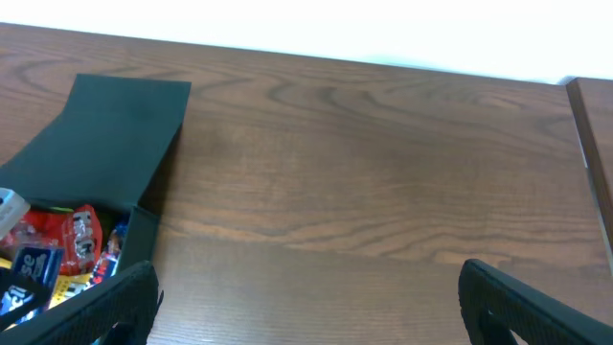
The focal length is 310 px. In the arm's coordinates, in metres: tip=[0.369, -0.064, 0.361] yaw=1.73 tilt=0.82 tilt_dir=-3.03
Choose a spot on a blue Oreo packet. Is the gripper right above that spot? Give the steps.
Blue Oreo packet: at (36, 262)
Where the gripper would land: (292, 295)
Offset right in the picture ~ -0.267 m
Offset up in the picture ~ 0.029 m
Picture right, in the arm's axes = (cos(yaw), sin(yaw)) = (cos(1.73), sin(1.73)) = (-0.159, 0.987)
Picture up, in the arm's axes = (-sin(yaw), cos(yaw)) = (-0.987, -0.159)
Move = offset right * picture right + offset up * picture up = -0.267 * (-0.159, 0.987) + 0.029 * (-0.987, -0.159) = (0.014, -0.268) m
Target = tip + move = (0.369, -0.064) + (0.014, -0.268) = (0.383, -0.332) m
Distance to move = sqrt(0.014**2 + (-0.268)**2) = 0.268 m
Lined up (within 0.02 m)? 0.268 >= 0.02, so no
